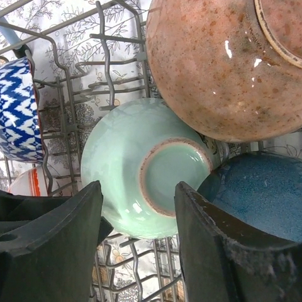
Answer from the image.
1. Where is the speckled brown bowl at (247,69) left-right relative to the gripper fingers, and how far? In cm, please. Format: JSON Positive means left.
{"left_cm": -5.1}
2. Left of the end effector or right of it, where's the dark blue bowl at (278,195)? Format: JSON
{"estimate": "right"}
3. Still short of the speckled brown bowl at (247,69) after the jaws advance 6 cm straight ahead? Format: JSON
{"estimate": false}
